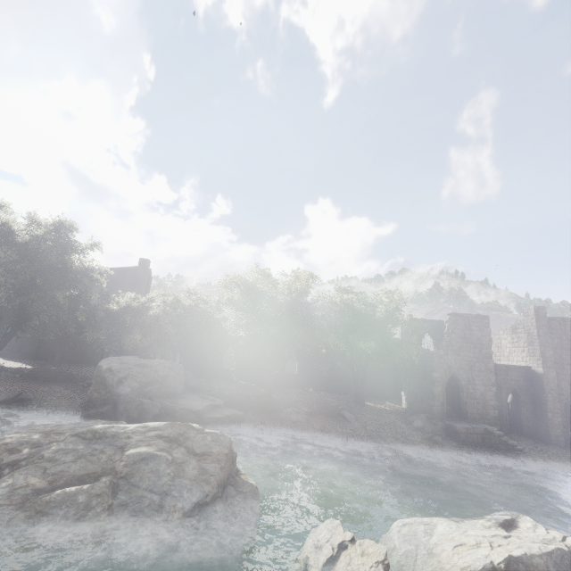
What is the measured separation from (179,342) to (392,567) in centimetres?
1985

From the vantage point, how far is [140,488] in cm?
865

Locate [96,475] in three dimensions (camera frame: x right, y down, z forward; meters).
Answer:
(-5.74, 5.80, 8.69)

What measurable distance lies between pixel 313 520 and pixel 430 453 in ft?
40.8

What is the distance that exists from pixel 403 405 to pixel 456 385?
594cm

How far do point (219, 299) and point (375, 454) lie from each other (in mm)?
17579

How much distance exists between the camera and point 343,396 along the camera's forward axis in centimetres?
3428

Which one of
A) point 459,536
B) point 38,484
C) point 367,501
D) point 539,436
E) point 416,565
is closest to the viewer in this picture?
point 38,484

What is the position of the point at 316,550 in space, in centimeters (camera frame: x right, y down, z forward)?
(87, 748, 807)

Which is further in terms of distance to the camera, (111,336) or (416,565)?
(111,336)

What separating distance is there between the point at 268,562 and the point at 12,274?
23.5 meters

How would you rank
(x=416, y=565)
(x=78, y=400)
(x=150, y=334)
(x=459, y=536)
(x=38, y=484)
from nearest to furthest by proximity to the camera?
1. (x=38, y=484)
2. (x=416, y=565)
3. (x=459, y=536)
4. (x=78, y=400)
5. (x=150, y=334)

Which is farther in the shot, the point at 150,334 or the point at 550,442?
the point at 550,442

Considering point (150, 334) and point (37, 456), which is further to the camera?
point (150, 334)

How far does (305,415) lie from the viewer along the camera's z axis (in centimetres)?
2288

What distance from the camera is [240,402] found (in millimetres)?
23312

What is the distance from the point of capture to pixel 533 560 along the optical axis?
26.7 ft

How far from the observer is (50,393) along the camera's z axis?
61.0 ft

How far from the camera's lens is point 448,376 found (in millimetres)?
26281

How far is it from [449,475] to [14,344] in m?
42.2

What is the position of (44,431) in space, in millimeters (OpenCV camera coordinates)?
(-8176, 4942, 9672)

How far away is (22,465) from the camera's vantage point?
8375 mm

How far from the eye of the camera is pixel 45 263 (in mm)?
21281
